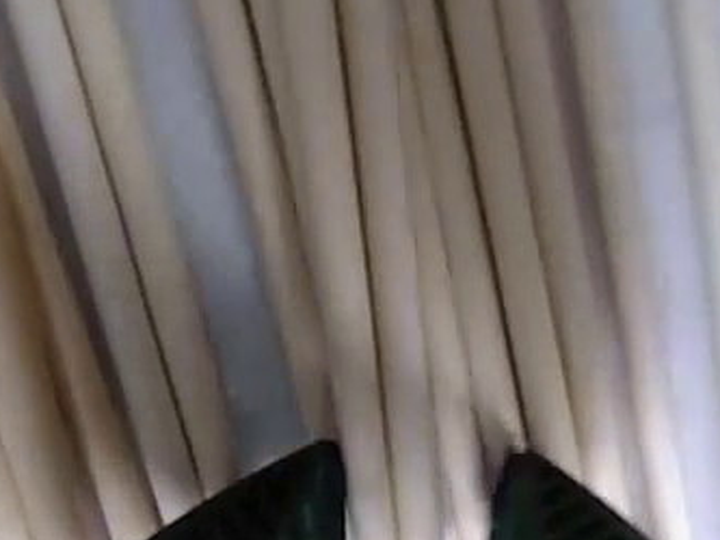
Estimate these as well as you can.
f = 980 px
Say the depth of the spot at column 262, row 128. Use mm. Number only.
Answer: 128
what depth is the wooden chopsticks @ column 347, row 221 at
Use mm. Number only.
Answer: 132
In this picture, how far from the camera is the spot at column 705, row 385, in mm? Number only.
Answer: 153
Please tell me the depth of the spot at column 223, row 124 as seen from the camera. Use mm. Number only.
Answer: 130
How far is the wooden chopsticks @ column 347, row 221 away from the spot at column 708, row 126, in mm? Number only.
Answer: 54
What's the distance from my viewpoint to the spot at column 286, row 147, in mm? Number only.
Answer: 130
